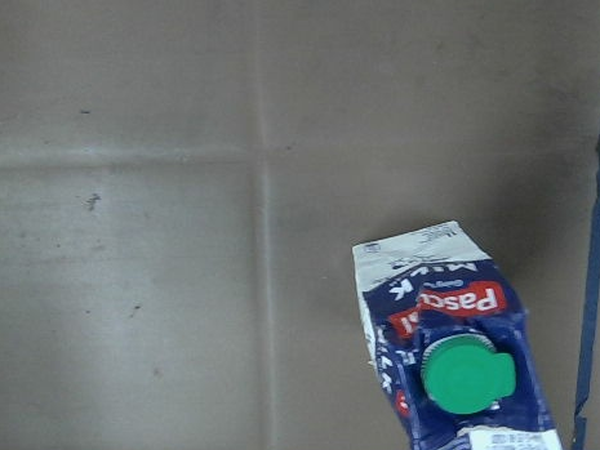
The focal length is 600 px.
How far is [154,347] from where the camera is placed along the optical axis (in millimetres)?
442

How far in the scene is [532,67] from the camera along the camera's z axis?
1.296ft

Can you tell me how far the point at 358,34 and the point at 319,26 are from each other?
0.03 meters

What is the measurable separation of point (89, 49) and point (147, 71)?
0.04m

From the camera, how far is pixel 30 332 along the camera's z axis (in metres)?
0.44

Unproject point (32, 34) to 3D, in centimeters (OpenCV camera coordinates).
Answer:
(-17.6, -12.6, 40.5)

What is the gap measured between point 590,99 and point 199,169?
0.27 metres

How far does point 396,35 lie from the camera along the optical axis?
0.40m

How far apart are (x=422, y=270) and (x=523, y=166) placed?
0.16 m

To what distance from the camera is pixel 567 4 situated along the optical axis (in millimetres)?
387

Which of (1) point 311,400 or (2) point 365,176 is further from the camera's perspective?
(1) point 311,400

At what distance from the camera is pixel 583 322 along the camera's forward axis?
0.42m

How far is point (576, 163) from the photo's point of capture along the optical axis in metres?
0.41

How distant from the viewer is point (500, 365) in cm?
23.7

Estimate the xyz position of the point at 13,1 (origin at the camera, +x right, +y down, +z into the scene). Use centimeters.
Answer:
(-18.7, -14.5, 40.2)

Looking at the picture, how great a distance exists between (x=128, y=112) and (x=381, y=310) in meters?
0.23

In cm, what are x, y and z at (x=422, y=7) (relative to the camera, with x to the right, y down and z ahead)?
(7.9, -14.0, 39.1)

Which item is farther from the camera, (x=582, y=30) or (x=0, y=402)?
(x=0, y=402)

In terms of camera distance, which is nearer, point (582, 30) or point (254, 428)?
point (582, 30)

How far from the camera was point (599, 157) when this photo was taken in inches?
15.89

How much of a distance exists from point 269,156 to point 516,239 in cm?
18.1
